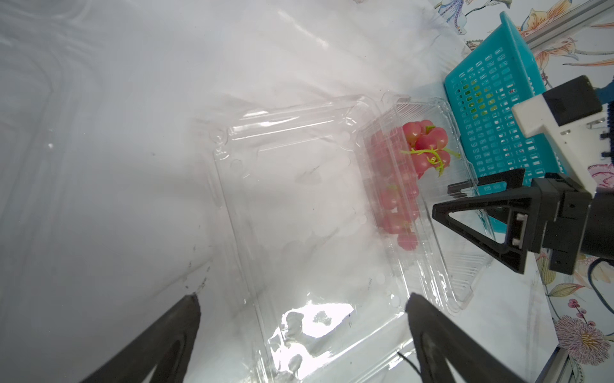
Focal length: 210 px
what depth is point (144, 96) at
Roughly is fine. 12 centimetres.
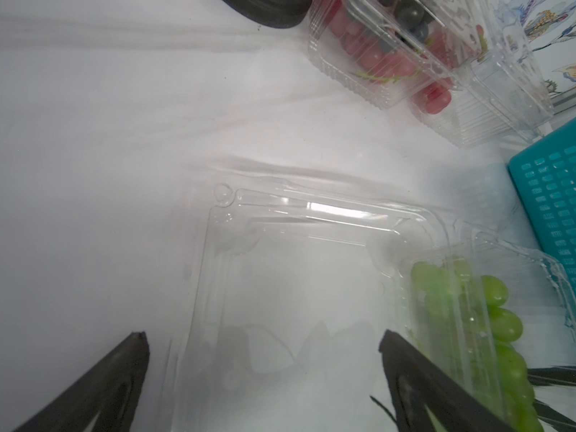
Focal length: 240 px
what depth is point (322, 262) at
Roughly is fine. 15 centimetres.
